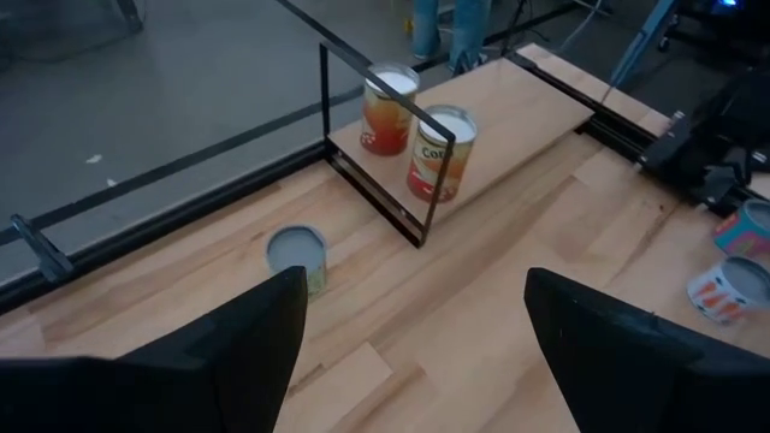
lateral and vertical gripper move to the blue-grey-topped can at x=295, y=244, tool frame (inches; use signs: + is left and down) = (4.4, 4.4)
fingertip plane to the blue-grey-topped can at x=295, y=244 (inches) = 11.4
